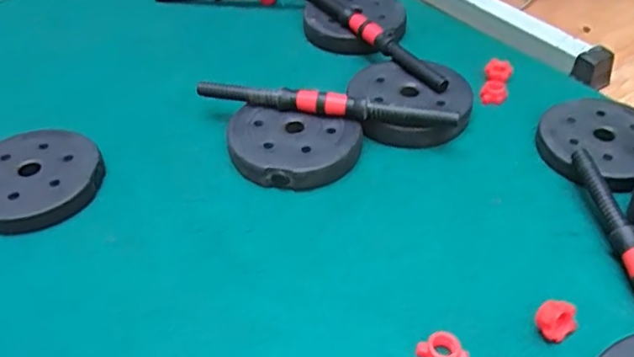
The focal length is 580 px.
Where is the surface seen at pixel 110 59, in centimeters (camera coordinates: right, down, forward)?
(-41.6, -24.0, 117.2)

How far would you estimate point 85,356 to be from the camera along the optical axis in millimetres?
624

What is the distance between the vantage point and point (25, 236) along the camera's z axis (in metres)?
0.74

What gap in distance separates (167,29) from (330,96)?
0.53 metres

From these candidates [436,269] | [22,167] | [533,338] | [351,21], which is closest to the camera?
[533,338]

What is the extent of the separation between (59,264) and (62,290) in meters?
0.04

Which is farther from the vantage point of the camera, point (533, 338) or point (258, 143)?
point (258, 143)

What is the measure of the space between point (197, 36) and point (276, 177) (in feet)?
1.67

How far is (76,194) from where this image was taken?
75.8 cm

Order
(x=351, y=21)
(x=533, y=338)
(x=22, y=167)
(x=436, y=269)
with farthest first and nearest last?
(x=351, y=21) > (x=22, y=167) > (x=436, y=269) > (x=533, y=338)

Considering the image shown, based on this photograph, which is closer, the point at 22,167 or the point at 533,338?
the point at 533,338

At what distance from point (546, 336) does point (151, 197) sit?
1.716 feet

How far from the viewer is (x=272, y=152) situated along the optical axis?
82.2 centimetres

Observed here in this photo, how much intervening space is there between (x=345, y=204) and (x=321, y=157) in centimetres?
7.2

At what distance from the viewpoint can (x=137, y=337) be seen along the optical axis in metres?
0.64

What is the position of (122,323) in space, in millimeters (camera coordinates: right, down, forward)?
(-218, 163, 651)

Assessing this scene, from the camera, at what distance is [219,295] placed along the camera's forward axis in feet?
2.22

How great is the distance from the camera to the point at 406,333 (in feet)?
2.10

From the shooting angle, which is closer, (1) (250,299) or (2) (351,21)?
(1) (250,299)

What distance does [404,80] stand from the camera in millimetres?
949

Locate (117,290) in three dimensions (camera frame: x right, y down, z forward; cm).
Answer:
(-23.6, 13.3, 68.6)

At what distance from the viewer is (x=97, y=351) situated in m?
0.63

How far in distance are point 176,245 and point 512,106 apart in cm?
57.1
